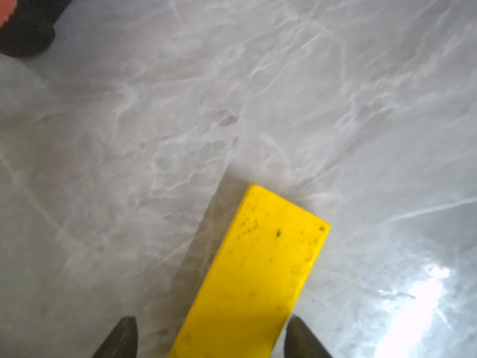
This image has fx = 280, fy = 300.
How far forward is the yellow block located at (273, 241), measured from the fingertips along where the gripper points?
A) 4.5 centimeters
B) 8.7 centimeters
C) 1.2 centimeters
D) 2.4 centimeters

C)

is the yellow block located at (273, 241) more right than the gripper fingers
A) No
B) Yes

B)

How much do I need to move up or down, in my own frame, to center the gripper on the yellow block located at (273, 241)?
A) 2.8 centimeters up
B) 2.8 centimeters down

A)

